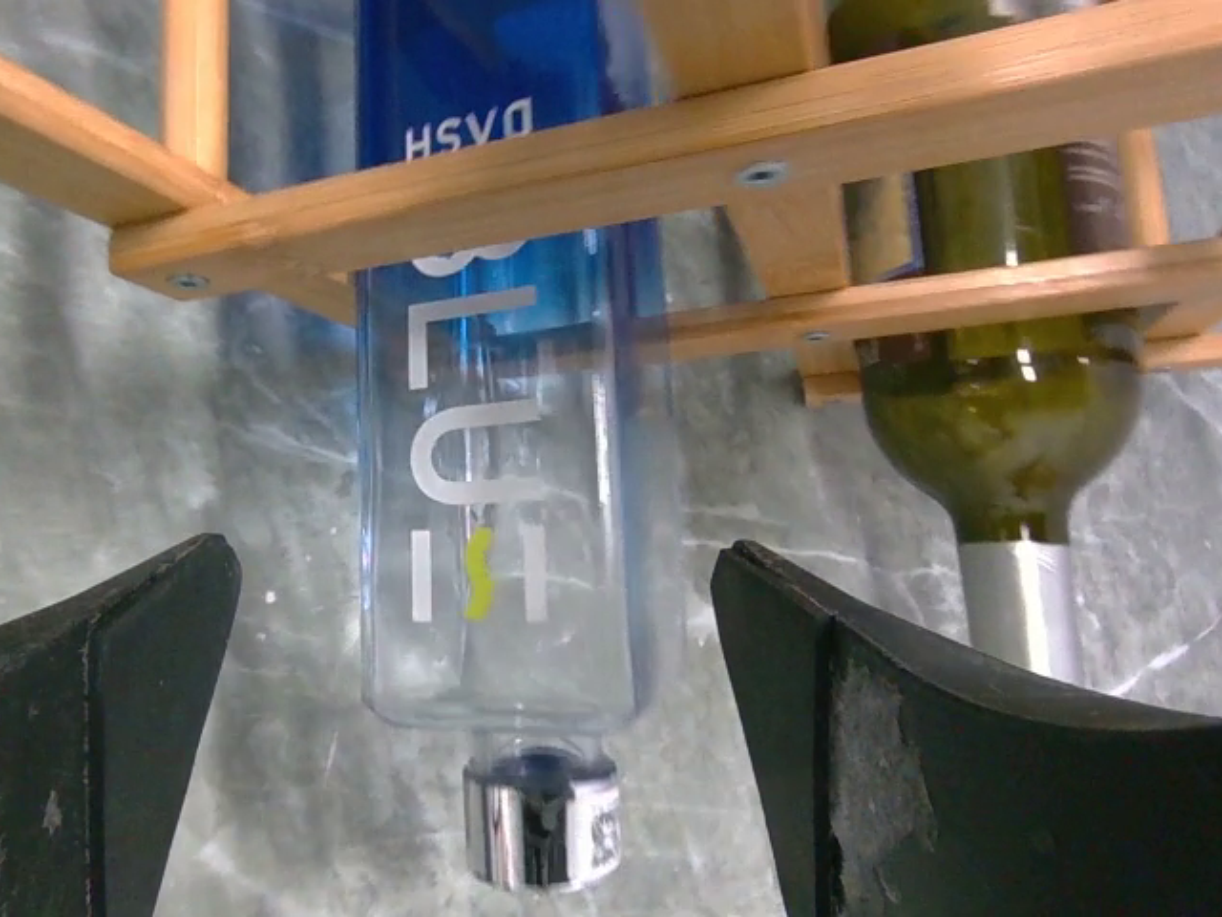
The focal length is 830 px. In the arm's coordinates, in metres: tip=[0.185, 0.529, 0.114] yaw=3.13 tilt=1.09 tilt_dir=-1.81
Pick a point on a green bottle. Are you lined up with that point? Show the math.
Green bottle: at (999, 402)
Where the gripper would land if it went straight down: (440, 562)
Offset right in the image ≈ 0.157 m
Offset up in the image ≈ 0.046 m
Image right, in the arm's axes = (cos(yaw), sin(yaw)) = (cos(3.13), sin(3.13)) = (-1.000, 0.012)
Image up, in the arm's axes = (-sin(yaw), cos(yaw)) = (-0.012, -1.000)
Move = offset right × image right + offset up × image up = 0.157 × (-1.000, 0.012) + 0.046 × (-0.012, -1.000) = (-0.158, -0.044) m
New position = tip + move = (0.185, 0.529) + (-0.158, -0.044) = (0.027, 0.485) m
Distance to move = √((-0.158)² + (-0.044)²) = 0.164 m
Lined up (within 0.02 m)? 0.164 ≥ 0.02, so no
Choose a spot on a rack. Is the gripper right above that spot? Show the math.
Rack: at (779, 125)
Where the gripper would land if it went straight down: (440, 562)
Offset right in the image ≈ 0.022 m
Offset up in the image ≈ 0.057 m
Image right, in the arm's axes = (cos(yaw), sin(yaw)) = (cos(3.13), sin(3.13)) = (-1.000, 0.012)
Image up, in the arm's axes = (-sin(yaw), cos(yaw)) = (-0.012, -1.000)
Move = offset right × image right + offset up × image up = 0.022 × (-1.000, 0.012) + 0.057 × (-0.012, -1.000) = (-0.023, -0.057) m
New position = tip + move = (0.185, 0.529) + (-0.023, -0.057) = (0.162, 0.472) m
Distance to move = √((-0.023)² + (-0.057)²) = 0.061 m
Lined up (within 0.02 m)? 0.061 ≥ 0.02, so no
